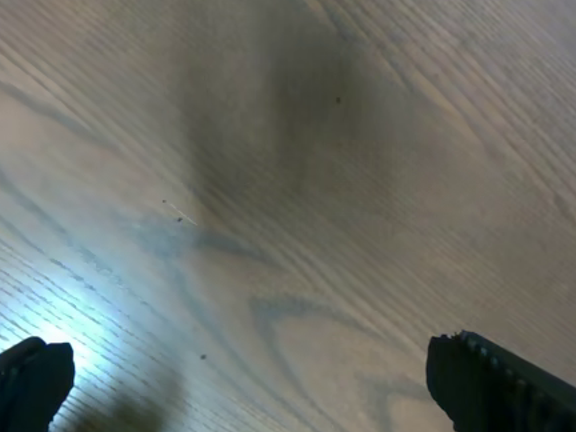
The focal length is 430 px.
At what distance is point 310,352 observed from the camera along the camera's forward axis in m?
0.33

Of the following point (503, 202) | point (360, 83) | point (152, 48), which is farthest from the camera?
point (503, 202)

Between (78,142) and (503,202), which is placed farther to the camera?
(503,202)

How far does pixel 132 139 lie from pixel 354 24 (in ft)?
0.66

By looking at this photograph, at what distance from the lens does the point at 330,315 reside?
1.084 ft

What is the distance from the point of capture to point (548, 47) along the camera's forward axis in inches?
16.00

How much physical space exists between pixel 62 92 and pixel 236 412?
25.7 cm

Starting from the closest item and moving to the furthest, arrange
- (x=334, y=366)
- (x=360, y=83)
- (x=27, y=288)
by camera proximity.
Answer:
(x=27, y=288)
(x=334, y=366)
(x=360, y=83)

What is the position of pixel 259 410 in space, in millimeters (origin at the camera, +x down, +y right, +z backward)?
(140, -21, -312)

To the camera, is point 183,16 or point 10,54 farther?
point 183,16

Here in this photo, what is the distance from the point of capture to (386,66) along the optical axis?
359 mm

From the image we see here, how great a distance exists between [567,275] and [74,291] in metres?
0.40

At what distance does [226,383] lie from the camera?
1.006 ft

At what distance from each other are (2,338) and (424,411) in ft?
1.02

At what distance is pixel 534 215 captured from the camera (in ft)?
1.27

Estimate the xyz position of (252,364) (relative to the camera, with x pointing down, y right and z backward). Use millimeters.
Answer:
(107, -26, -313)

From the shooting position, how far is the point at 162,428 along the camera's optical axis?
11.54 inches

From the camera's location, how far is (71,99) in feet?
0.95

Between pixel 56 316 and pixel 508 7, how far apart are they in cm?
44.9

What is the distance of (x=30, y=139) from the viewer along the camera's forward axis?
280 millimetres

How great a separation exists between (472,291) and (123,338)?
0.27 m

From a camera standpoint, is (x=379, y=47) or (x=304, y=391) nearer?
(x=304, y=391)

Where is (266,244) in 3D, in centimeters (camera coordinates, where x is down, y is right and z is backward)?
(2.1, -1.7, -32.0)
